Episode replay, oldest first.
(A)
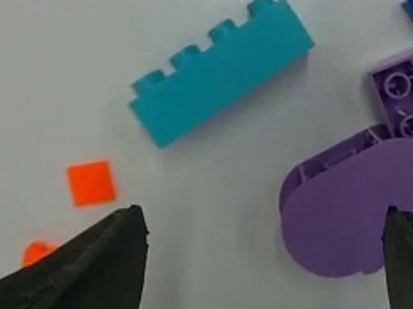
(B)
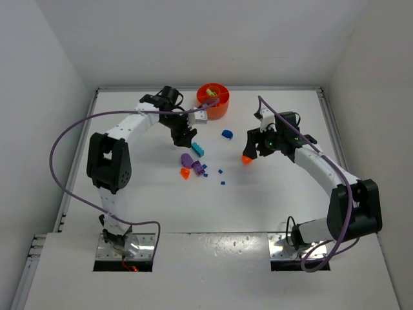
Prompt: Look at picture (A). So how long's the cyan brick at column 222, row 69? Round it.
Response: 0.06m.

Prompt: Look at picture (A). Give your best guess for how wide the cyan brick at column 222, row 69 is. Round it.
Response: 0.02m.

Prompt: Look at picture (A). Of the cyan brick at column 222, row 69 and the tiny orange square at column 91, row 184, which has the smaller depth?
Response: The cyan brick.

